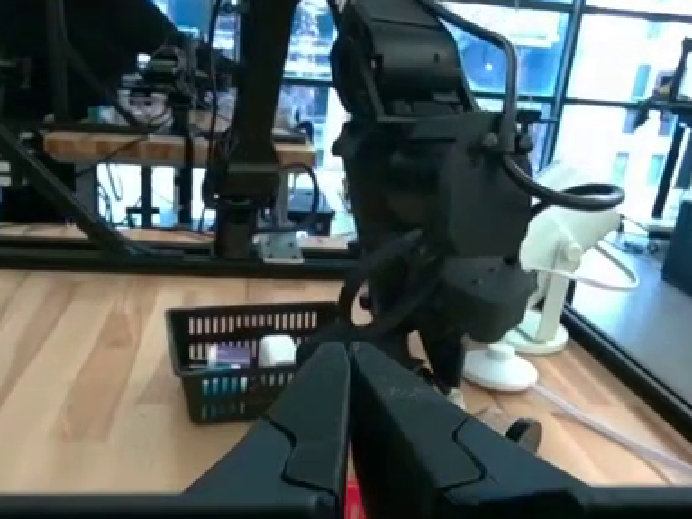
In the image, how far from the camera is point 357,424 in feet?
0.30

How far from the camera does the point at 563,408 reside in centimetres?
50.8

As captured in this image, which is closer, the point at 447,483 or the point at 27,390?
the point at 447,483

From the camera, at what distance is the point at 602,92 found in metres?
4.39

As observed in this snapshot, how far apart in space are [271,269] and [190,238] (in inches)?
6.89

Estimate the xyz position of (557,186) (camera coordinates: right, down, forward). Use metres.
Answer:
(0.204, -0.070, 0.586)

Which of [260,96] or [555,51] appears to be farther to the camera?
[555,51]

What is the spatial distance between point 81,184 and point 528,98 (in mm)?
3601

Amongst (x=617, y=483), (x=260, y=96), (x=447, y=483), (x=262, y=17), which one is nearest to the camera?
(x=447, y=483)

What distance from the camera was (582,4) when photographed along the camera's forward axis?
4247 millimetres

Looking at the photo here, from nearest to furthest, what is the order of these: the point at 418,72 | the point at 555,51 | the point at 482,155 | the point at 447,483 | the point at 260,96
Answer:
the point at 447,483, the point at 482,155, the point at 418,72, the point at 260,96, the point at 555,51

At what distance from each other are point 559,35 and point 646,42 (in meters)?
0.61

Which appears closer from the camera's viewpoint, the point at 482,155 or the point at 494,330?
the point at 482,155

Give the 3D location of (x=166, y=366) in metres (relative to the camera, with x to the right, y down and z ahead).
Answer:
(-0.159, 0.094, 0.505)

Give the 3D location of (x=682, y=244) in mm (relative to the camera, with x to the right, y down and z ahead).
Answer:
(1849, -83, 3372)

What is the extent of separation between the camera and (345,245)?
0.82 m

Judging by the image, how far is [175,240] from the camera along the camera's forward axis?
0.82m

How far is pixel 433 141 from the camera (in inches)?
12.61

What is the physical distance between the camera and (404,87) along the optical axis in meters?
0.36

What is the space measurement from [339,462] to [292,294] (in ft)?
2.05

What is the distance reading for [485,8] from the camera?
4.19m

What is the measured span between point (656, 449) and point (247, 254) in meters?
0.47

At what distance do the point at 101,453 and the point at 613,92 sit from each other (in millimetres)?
4711
